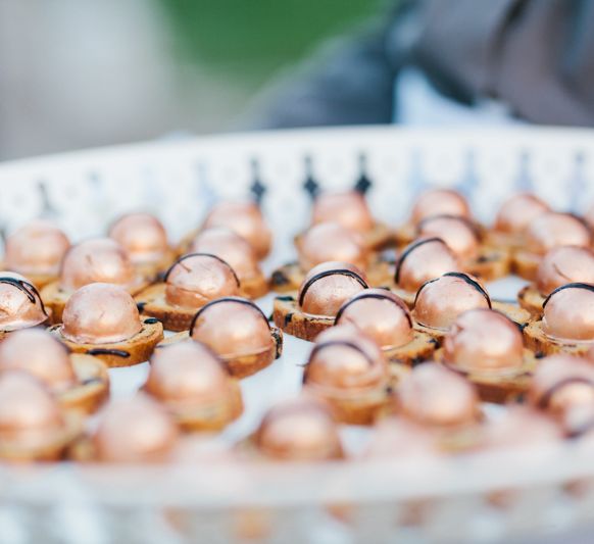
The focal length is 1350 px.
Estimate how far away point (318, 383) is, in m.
0.535
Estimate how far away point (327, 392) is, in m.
0.533
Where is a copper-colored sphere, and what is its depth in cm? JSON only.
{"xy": [299, 432], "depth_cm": 48.2}
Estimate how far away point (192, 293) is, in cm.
63.8
